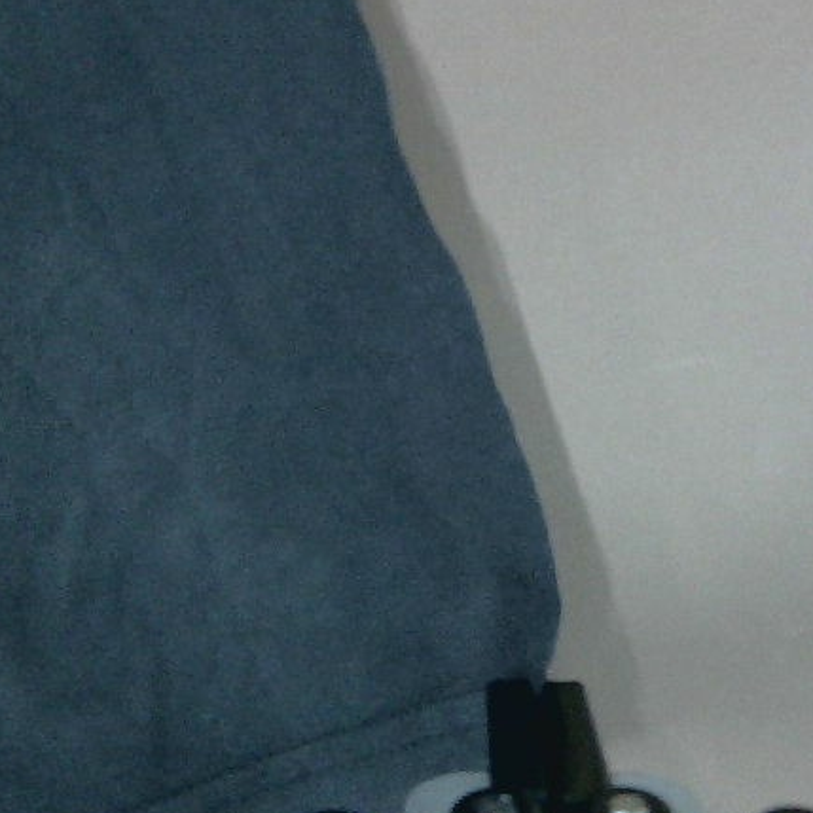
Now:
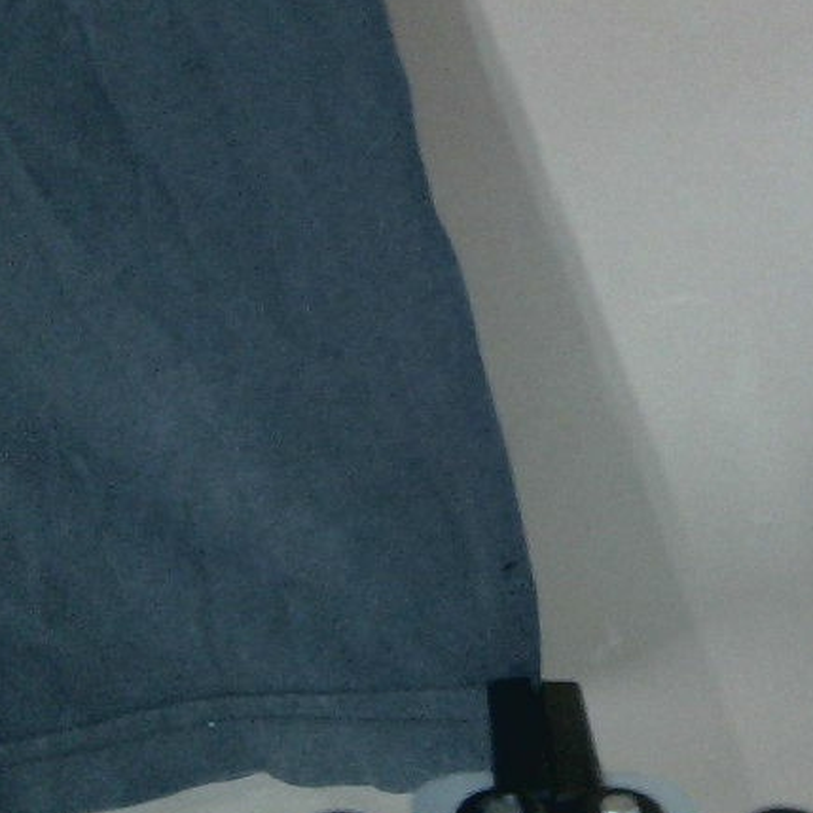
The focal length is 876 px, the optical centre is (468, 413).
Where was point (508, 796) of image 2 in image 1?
on the gripper
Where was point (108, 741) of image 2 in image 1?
out of view
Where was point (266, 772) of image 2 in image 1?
out of view
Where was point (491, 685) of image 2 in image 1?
on the gripper
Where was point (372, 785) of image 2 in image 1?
out of view
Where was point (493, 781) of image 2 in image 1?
on the gripper
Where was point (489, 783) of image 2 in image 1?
on the gripper
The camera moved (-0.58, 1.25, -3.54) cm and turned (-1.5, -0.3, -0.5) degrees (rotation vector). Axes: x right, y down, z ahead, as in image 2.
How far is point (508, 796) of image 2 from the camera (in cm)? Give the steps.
In image 1: it moves with the camera, so can't triangulate
Depth ≈ 11.2 cm
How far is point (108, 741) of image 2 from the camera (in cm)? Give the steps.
In image 1: out of view, so can't triangulate
Depth ≈ 20.6 cm
